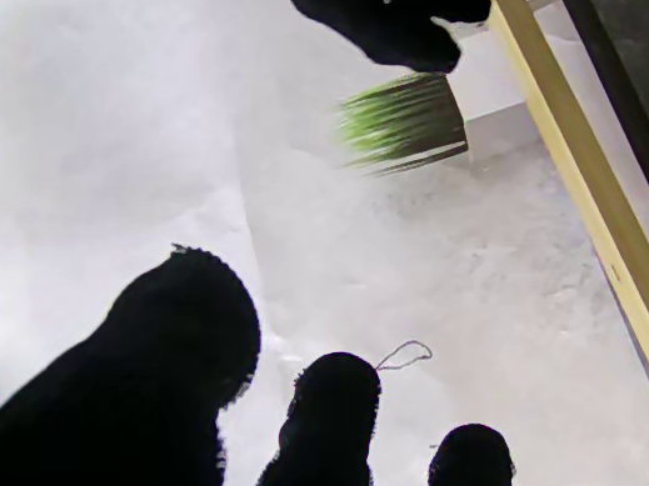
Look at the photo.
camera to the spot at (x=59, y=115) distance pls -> Maybe 28.0 in.
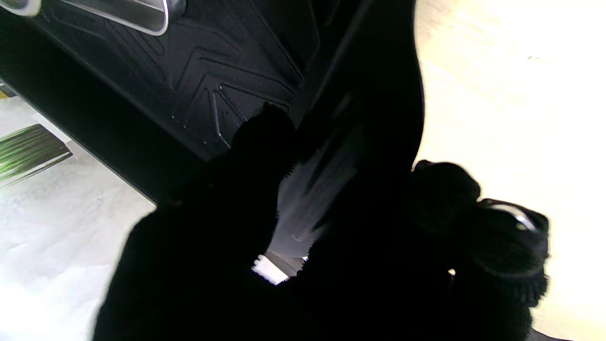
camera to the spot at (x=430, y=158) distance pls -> Maybe 11.7 in.
